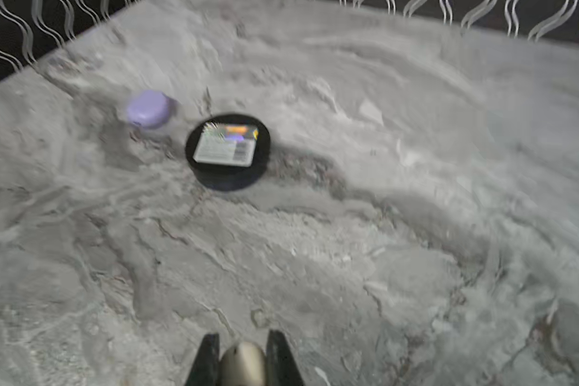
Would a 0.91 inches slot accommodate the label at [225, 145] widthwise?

no

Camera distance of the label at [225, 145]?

I'd estimate 302 millimeters.

